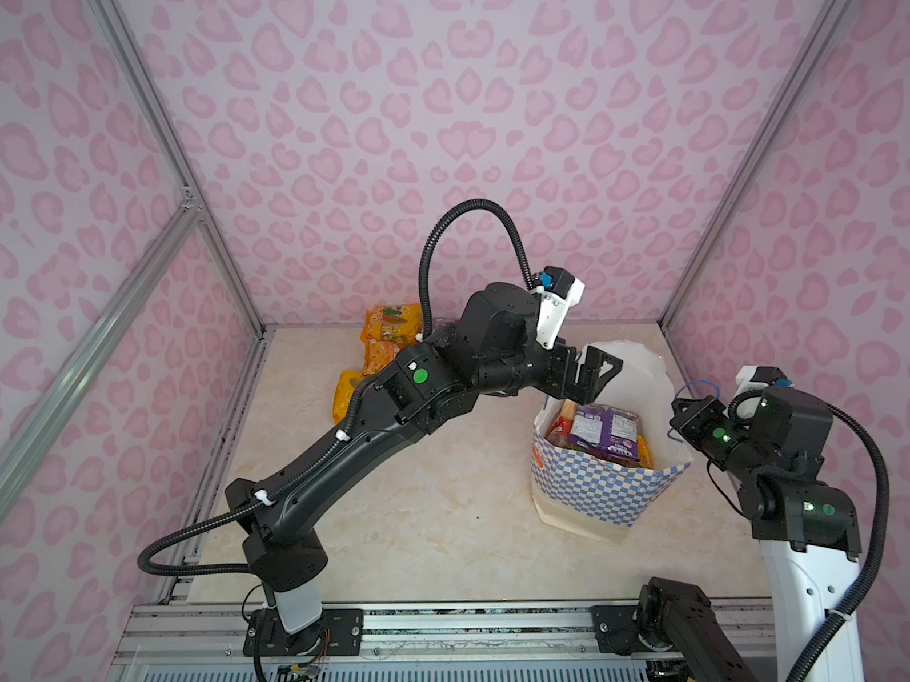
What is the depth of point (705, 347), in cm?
111.6
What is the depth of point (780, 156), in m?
0.857
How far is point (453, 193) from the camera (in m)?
0.973
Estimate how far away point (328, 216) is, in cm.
100.2
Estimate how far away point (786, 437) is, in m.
0.460
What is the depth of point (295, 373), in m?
1.115
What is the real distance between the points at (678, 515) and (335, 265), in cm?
98.3
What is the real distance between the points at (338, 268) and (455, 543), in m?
0.725
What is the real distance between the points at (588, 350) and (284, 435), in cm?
76.8
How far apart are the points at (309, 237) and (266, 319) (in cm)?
32.7
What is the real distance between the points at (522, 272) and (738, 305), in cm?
78.9
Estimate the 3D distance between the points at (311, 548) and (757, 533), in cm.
48.9
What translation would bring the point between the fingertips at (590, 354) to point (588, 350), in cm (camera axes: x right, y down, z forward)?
-3.4, -0.3, -8.8
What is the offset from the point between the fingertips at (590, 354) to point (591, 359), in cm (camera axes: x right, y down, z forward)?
-3.1, 0.7, -9.1
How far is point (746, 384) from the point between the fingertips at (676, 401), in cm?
11.2
